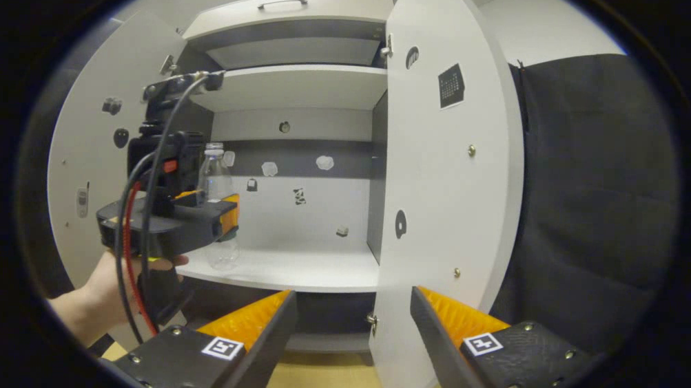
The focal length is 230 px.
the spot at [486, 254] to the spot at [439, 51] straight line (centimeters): 20.9
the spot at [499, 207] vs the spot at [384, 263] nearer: spot at [499, 207]
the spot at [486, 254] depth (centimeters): 11.3
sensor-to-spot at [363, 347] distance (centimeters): 42.3
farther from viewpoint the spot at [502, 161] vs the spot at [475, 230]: spot at [475, 230]
